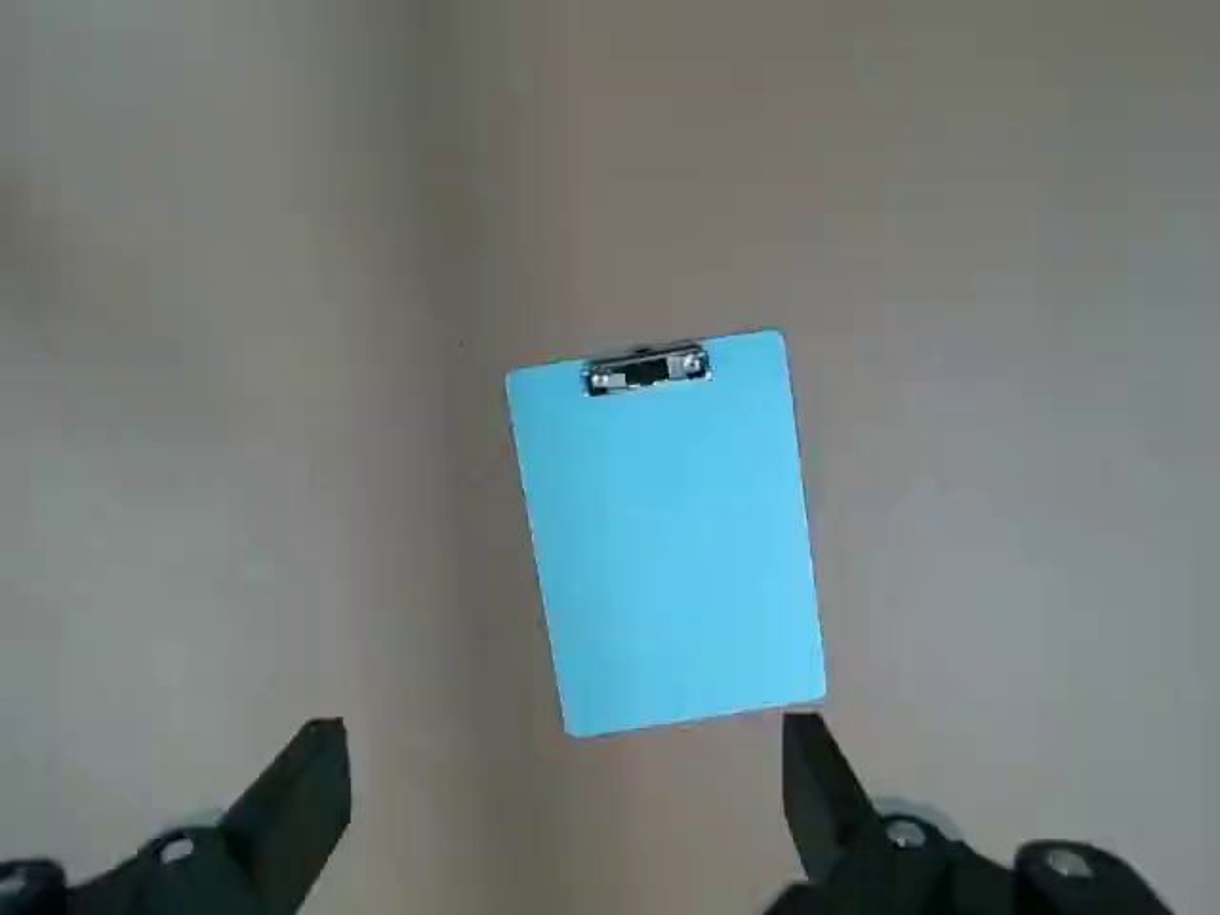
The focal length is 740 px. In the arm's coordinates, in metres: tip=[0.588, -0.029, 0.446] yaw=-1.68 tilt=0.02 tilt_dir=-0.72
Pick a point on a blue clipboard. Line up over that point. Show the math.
Blue clipboard: pixel (658, 452)
Where the gripper would land: (596, 477)
Error right in the picture ≈ 0.050 m
Error up in the picture ≈ 0.020 m
Picture right, in the arm's axes = (cos(yaw), sin(yaw)) = (cos(-1.68), sin(-1.68)) = (-0.109, -0.994)
Picture up, in the arm's axes = (-sin(yaw), cos(yaw)) = (0.994, -0.109)
Move = error right × picture right + error up × picture up = 0.050 × (-0.109, -0.994) + 0.020 × (0.994, -0.109) = (0.014, -0.052) m
Goal = tip + move = (0.588, -0.029) + (0.014, -0.052) = (0.602, -0.081) m
Length of the move = √(0.014² + (-0.052)²) = 0.054 m
Lined up before moving (within 0.02 m)? 0.054 ≥ 0.02, so no
